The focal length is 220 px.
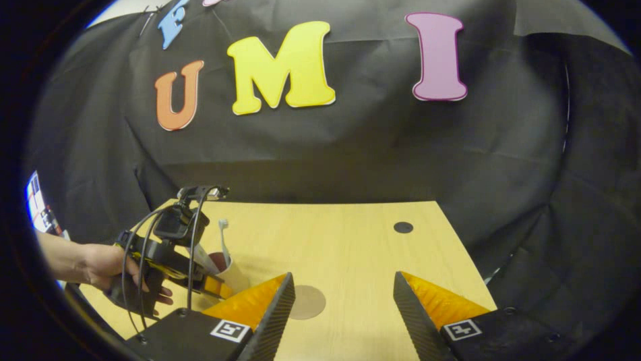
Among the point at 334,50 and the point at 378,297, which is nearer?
the point at 378,297

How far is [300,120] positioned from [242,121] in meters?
0.199

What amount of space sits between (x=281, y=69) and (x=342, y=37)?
208 mm

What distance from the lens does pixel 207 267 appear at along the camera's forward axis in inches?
11.62

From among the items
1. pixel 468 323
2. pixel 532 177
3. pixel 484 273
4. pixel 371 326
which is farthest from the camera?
pixel 484 273

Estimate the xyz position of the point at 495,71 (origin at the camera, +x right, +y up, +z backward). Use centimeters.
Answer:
(48.7, 36.5, -39.1)

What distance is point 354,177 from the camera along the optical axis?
2.159 feet

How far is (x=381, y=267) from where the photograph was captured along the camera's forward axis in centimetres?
39.3

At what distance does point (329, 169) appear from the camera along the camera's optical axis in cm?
66.2

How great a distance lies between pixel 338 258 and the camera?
0.434 m

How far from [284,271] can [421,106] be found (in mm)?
567

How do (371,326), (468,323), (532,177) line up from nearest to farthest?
1. (468,323)
2. (371,326)
3. (532,177)

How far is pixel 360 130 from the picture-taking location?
0.586 m

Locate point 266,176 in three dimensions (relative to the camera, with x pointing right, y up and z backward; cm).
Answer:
(-18.0, 1.5, -70.8)

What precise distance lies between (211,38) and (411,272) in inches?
39.84

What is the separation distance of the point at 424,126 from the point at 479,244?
0.510 meters

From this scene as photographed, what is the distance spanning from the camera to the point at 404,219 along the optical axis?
0.550 meters

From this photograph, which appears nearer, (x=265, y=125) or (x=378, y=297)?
(x=378, y=297)

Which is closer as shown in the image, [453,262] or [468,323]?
[468,323]

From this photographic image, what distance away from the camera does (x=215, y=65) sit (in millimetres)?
593

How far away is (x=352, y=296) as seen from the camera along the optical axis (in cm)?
33.0

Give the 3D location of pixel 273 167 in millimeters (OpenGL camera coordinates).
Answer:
(-151, 49, -691)

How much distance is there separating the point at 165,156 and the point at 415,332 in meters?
1.018
